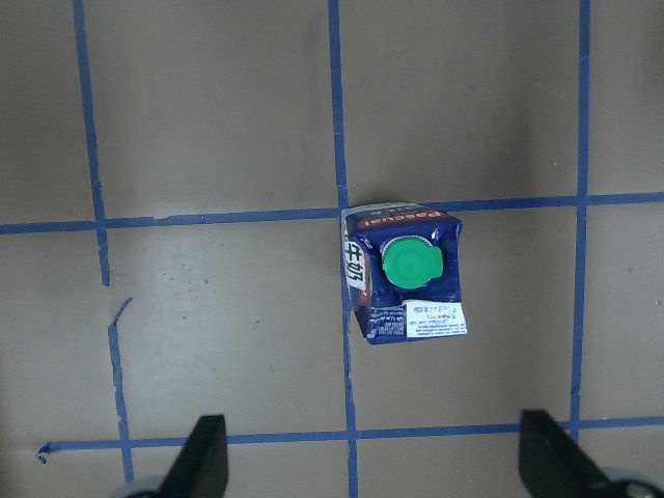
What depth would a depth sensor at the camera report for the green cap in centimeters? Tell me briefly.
The green cap is at a depth of 29.2 centimeters.
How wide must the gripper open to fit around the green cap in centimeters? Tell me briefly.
To grasp the green cap, the gripper must open about 3.6 centimeters.
